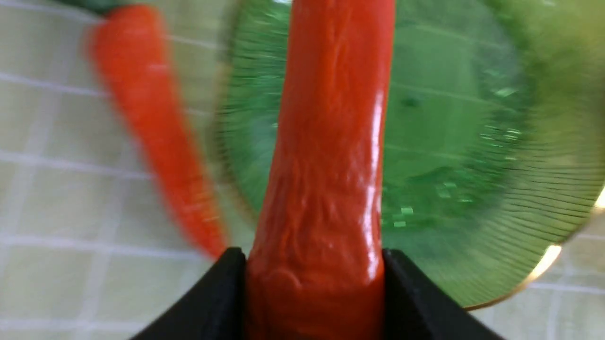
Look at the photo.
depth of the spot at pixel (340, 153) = 9.7 centimeters
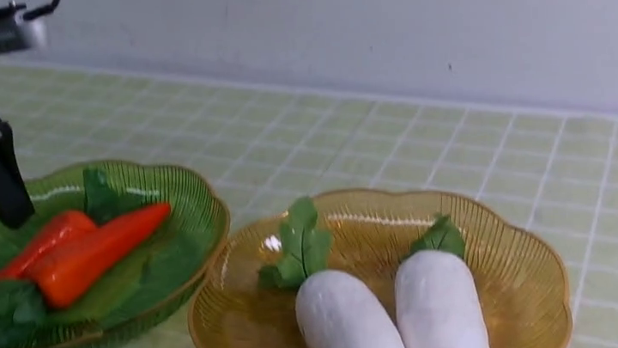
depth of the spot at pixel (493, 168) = 74.4 centimeters
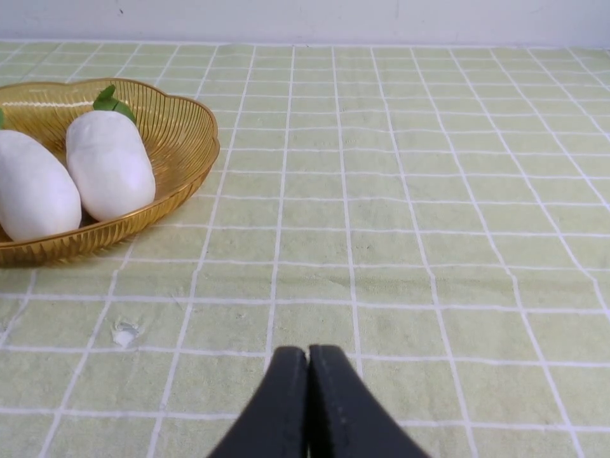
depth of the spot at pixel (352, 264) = 37.9 centimeters
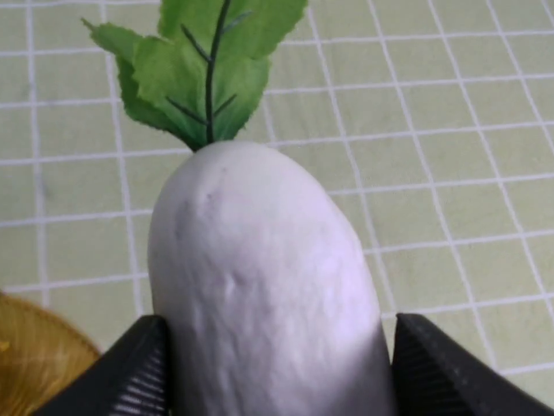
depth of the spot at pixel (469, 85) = 37.7 centimeters
